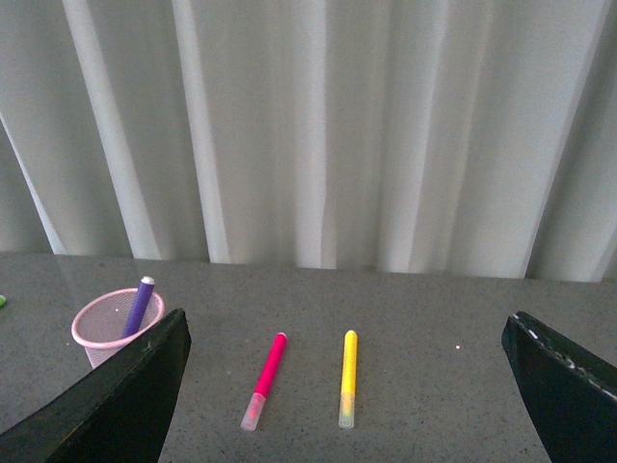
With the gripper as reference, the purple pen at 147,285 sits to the left.
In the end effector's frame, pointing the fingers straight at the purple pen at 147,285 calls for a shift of 17.3 cm left and 16.7 cm down.
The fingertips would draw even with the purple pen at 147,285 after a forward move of 23.5 cm.
